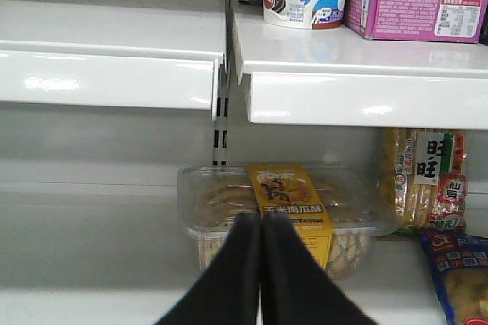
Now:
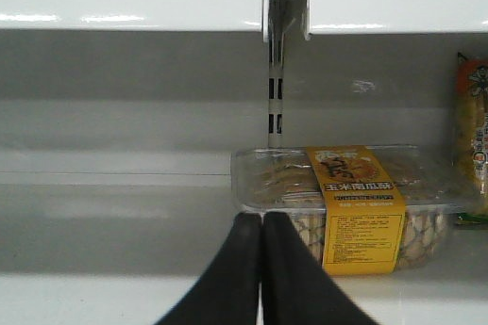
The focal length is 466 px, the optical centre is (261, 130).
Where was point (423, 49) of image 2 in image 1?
hidden
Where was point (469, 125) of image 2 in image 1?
[392, 149]
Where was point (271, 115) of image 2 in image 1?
[217, 131]
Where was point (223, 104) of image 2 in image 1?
[170, 119]
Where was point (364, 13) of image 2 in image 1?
[297, 107]
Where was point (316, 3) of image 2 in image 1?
[258, 97]
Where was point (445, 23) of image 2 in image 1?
[360, 117]
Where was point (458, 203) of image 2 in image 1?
[377, 225]
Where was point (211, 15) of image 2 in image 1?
[168, 95]
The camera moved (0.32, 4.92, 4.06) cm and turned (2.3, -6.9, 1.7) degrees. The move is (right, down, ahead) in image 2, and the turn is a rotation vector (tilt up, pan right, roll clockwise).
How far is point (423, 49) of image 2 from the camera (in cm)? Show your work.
In image 1: hidden, so can't triangulate
Depth by eye: about 58.2 cm
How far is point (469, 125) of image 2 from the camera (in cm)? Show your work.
In image 1: (392, 149)
Lens distortion: small
Corrected for the turn = (392, 149) rotated by (-2.3, 6.9, -1.7) degrees = (456, 164)
Disparity in y = 164 - 125 = 39 px
Pixels from centre = 164 - 130 = 34 px
Depth = (focal length * move down - pixels from centre * move ahead) / disparity = (466 * 4.92 - 34 * 4.06) / 39 = (2292.72 - 138.04) / 39 = 2154.68 / 39 = 55.2 cm
